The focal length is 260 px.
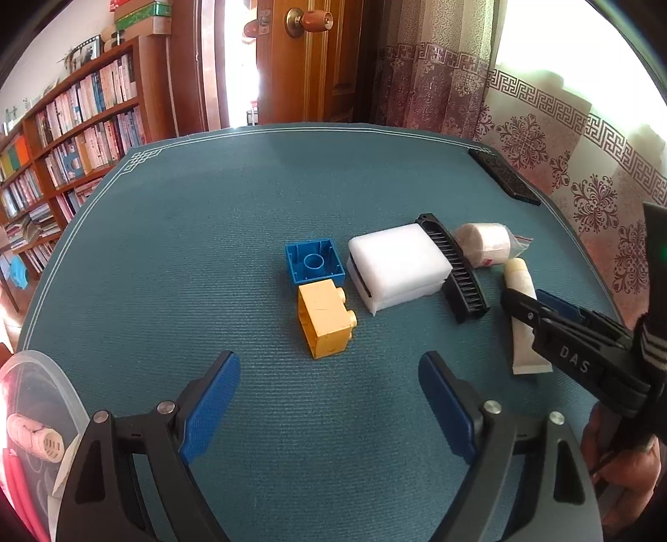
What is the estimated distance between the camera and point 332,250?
16.4 cm

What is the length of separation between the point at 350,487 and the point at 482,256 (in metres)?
0.178

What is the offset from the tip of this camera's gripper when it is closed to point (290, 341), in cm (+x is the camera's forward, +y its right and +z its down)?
(1.8, -2.3, -0.1)

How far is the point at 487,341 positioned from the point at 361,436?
110 millimetres

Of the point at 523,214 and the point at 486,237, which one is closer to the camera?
the point at 486,237

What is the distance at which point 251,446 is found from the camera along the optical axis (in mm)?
109

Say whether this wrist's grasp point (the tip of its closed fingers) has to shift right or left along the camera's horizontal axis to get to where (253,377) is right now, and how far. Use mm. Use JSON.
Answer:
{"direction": "left", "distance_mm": 42}

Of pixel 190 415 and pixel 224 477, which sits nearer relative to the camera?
pixel 190 415

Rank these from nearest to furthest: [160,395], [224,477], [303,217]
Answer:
[224,477] < [160,395] < [303,217]

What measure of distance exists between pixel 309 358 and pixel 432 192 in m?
0.233

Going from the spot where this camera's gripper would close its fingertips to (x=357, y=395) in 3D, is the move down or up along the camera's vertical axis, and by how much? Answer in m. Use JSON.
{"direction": "down", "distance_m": 0.026}

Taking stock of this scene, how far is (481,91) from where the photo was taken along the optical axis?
35.2 cm

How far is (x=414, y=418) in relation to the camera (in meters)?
0.123

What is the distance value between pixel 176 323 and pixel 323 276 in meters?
0.103

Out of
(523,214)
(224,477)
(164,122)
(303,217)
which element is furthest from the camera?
(164,122)

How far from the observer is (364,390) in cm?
13.3

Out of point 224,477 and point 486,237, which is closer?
point 224,477

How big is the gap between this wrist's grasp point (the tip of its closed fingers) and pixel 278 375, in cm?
3.2

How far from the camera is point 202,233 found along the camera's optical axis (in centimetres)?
20.1

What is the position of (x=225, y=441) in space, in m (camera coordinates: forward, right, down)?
(0.108, -0.054, 0.082)

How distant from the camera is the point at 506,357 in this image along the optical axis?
14.5 cm

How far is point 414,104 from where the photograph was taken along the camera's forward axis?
45.5 centimetres

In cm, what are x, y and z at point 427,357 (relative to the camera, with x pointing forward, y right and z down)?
(10.2, 4.3, 3.1)

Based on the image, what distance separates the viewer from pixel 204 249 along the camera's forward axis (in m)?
0.189

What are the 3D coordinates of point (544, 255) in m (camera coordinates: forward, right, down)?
(0.219, 0.253, -0.035)

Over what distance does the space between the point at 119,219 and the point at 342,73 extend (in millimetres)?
679

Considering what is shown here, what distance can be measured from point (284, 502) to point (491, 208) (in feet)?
1.139
